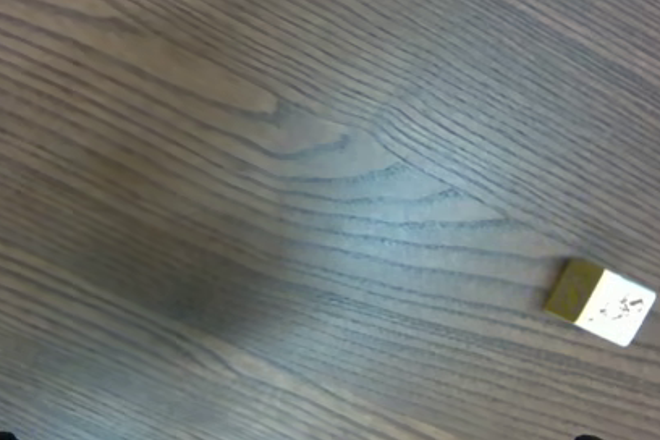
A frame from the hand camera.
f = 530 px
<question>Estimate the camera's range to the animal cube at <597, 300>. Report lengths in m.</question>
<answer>0.251 m</answer>
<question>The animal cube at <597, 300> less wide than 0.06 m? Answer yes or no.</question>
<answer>Yes</answer>
